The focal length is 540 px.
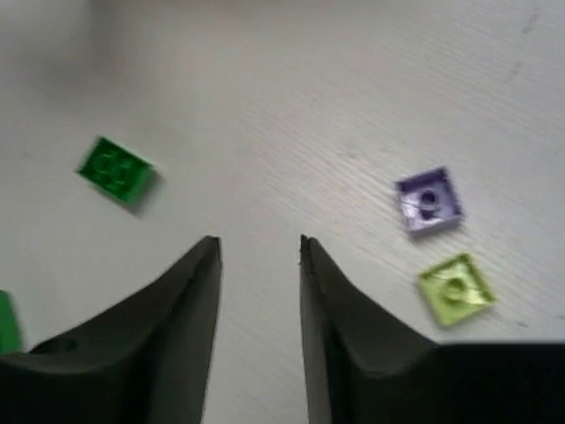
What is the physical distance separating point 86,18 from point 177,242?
209 millimetres

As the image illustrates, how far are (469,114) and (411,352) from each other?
0.945 feet

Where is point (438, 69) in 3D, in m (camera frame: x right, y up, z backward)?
(0.101, 0.093, -0.345)

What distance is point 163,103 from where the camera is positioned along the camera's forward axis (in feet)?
1.279

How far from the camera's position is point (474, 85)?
336 mm

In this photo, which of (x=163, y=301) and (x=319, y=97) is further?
(x=319, y=97)

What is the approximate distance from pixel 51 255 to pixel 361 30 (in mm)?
270

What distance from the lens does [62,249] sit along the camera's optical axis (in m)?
0.383

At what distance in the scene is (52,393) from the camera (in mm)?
45

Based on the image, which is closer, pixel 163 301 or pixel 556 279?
pixel 163 301

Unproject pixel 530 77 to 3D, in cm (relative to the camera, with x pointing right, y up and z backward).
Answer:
(15.4, 8.4, -32.9)

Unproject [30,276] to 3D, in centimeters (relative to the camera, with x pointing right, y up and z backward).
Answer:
(-18.0, -4.6, -38.3)

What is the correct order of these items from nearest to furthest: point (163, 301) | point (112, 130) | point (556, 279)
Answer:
point (163, 301), point (556, 279), point (112, 130)

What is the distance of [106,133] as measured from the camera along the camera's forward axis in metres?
0.396

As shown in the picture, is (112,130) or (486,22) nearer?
(486,22)

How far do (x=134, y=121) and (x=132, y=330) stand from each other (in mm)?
331

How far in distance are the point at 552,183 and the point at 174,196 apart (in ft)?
0.787

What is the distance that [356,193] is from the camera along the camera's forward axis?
0.339 metres

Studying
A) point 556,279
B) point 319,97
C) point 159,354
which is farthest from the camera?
point 319,97

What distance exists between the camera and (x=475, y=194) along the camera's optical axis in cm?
32.1

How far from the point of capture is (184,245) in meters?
0.360

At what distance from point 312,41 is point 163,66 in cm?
11.4

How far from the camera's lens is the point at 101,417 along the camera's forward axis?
0.175 feet
